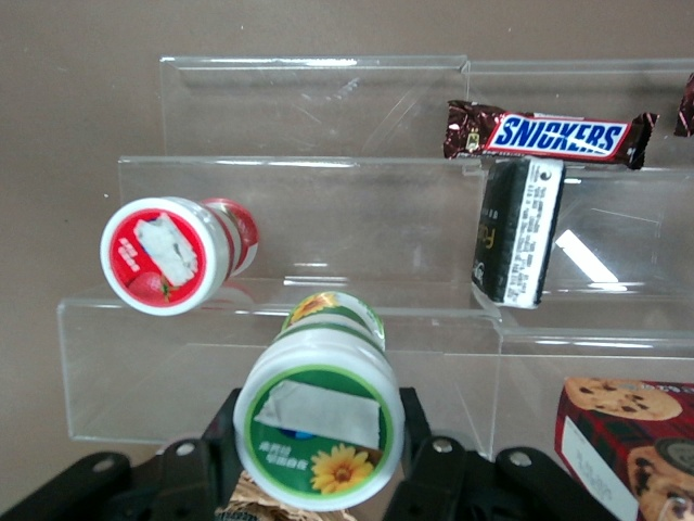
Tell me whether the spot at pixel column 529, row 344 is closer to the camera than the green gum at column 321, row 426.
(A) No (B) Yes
A
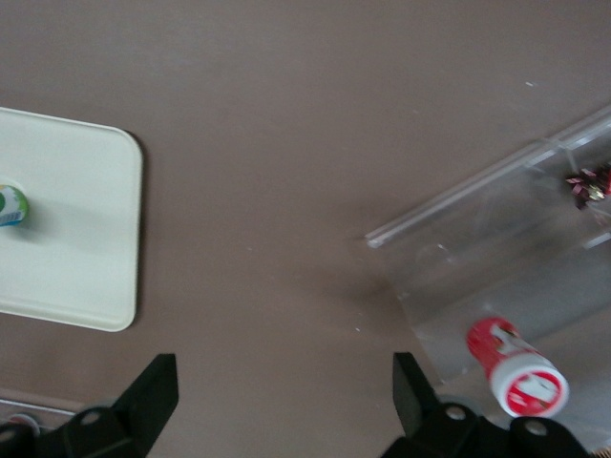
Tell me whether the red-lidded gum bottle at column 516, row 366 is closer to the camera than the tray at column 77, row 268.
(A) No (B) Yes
B
